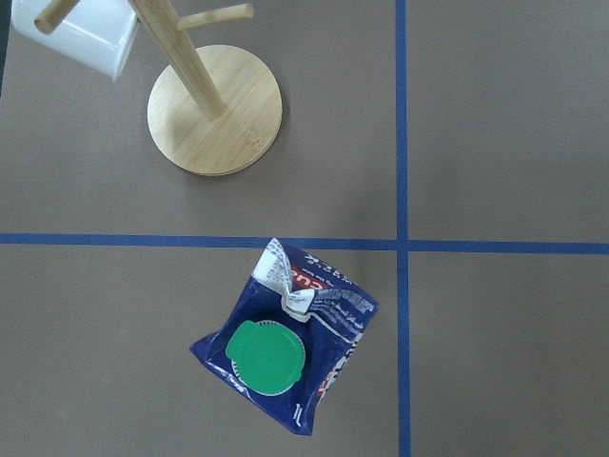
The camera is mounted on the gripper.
Query: How far back from the lens is the surface at <88, 441>?
Result: About 38.4 centimeters
Query: What depth does the camera see the surface at <31, 342> at?
Result: About 39.9 centimeters
Query: Determine whether the surface at <569, 267> is located at a distance greater than 84 centimeters from the camera.
Result: No
